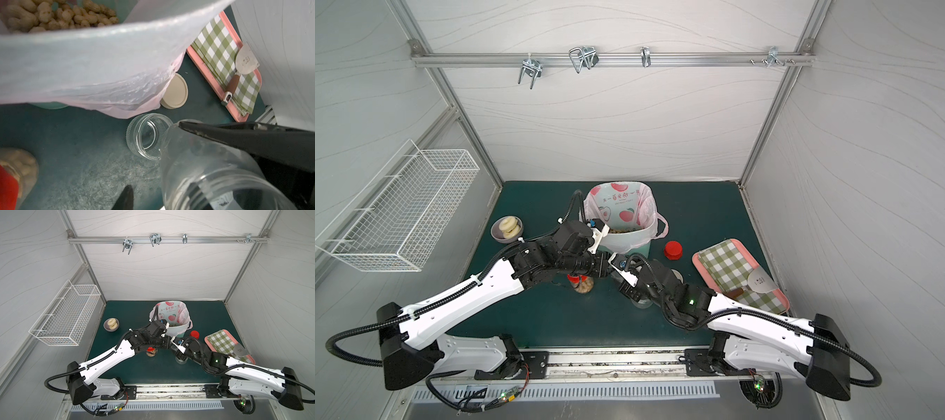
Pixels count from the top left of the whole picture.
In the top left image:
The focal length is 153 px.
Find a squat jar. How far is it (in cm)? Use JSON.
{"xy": [148, 138], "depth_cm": 32.3}
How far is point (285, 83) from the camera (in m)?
0.536
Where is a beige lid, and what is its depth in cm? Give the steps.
Pixel: (173, 92)
Edge pixels: (169, 108), (184, 79)
Span in pixels = √((184 − 169)² + (108 − 79)²) = 33 px
Actual span ≈ 8.0 cm
Depth = focal length × actual span / span in pixels = 153 × 8.0 / 33 = 37.1 cm
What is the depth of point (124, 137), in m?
0.304
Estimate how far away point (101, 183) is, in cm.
27.5
